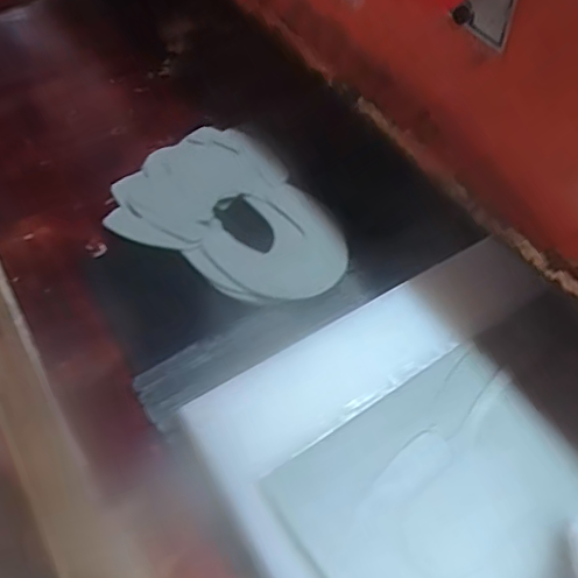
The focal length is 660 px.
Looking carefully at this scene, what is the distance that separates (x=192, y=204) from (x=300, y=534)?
264 millimetres

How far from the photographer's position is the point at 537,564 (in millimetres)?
338

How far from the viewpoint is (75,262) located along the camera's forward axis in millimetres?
526

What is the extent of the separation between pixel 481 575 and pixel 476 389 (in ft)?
0.336

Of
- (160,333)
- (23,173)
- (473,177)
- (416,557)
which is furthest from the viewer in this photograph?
(23,173)

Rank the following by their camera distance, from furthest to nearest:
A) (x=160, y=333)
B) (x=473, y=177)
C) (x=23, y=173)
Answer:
(x=23, y=173) → (x=160, y=333) → (x=473, y=177)

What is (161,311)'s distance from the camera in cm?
49.3

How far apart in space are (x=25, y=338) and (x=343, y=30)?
304 mm

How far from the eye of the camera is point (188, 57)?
650 millimetres

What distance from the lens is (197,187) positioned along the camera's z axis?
0.525 m

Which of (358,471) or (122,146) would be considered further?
(122,146)

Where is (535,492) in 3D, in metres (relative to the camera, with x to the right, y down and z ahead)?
(0.131, 0.108, 0.360)

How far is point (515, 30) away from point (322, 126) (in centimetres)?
32.2

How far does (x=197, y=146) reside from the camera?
56.2cm

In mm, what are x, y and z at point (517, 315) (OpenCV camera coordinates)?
(143, 16, 419)

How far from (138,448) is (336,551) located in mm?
147

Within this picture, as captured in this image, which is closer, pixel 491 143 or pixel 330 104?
pixel 491 143

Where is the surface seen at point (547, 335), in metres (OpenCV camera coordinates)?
(0.156, 0.028, 0.406)

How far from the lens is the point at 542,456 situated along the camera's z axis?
371mm

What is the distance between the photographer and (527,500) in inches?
14.08

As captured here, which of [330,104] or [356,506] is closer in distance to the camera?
[356,506]

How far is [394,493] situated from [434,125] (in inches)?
8.48

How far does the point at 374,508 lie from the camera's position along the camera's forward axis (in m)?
0.363
